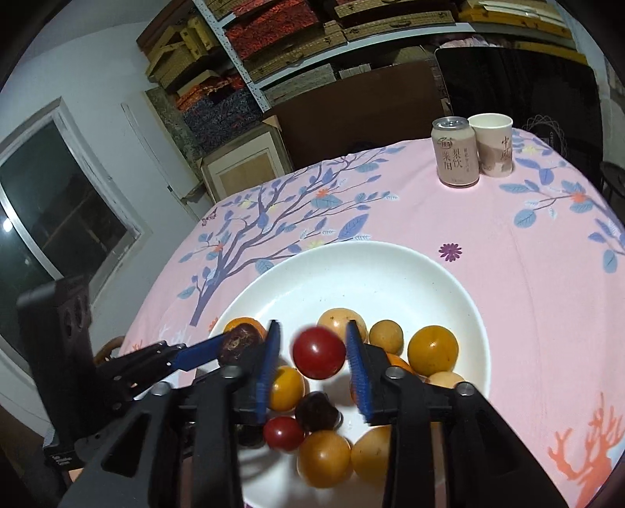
closer to viewer the surface at x=267, y=249 vs the surface at x=247, y=412:
surface at x=247, y=412
depth of the surface at x=172, y=93 (centimetres):
113.6
depth of the surface at x=338, y=254 (centimetres):
25.2
the surface at x=162, y=169 depth (centimetres):
121.1
distance between the surface at x=338, y=254 and the surface at x=267, y=249 (centimetres):
15.6
the surface at x=138, y=317 depth value (centimetres):
41.0
